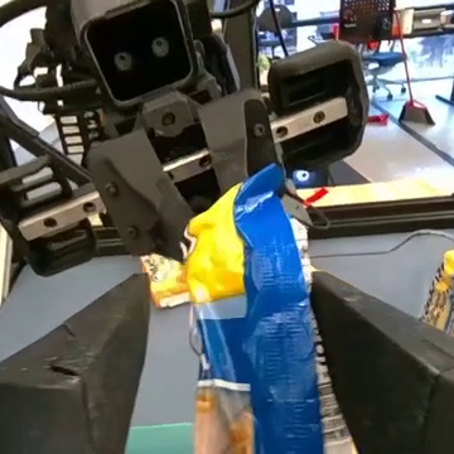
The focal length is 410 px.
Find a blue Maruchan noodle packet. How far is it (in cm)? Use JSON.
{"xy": [257, 397], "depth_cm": 9.8}
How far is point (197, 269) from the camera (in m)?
0.11
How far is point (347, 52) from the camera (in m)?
0.18
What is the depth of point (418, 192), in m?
0.70
